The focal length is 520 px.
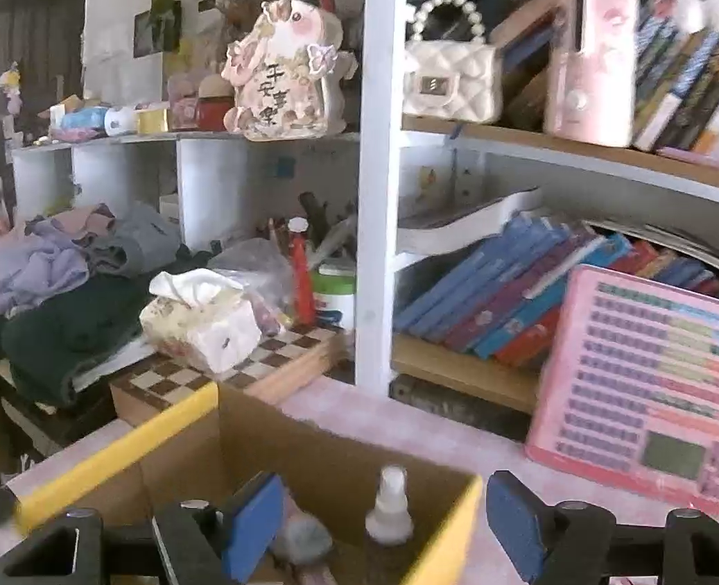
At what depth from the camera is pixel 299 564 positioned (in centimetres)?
34.4

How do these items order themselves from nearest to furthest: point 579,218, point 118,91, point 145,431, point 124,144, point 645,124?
point 145,431
point 645,124
point 579,218
point 124,144
point 118,91

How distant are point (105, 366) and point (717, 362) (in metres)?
0.704

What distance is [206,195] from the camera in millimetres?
885

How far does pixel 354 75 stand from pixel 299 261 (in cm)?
25.3

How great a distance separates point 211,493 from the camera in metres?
0.438

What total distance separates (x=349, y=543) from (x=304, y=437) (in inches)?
4.11

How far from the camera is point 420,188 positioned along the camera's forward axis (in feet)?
2.305

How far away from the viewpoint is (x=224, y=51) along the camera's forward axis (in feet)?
2.891

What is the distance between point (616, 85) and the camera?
1.343ft

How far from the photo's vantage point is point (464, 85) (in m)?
0.500

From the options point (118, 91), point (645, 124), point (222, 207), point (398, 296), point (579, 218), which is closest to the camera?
point (645, 124)

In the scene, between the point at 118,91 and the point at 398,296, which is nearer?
the point at 398,296

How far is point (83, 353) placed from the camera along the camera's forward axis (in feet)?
1.927

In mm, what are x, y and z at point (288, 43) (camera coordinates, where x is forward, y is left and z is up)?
(571, 87, 302)

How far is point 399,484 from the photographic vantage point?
316 mm

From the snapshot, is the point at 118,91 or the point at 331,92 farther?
the point at 118,91

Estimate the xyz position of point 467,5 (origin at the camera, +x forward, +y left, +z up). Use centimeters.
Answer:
(48.6, -11.0, 31.1)

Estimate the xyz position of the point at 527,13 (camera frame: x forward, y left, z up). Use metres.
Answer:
(0.479, -0.174, 0.305)

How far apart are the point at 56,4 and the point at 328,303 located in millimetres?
1565

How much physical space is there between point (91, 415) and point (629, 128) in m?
0.664

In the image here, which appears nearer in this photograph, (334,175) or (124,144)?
(334,175)

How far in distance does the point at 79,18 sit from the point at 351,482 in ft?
5.306
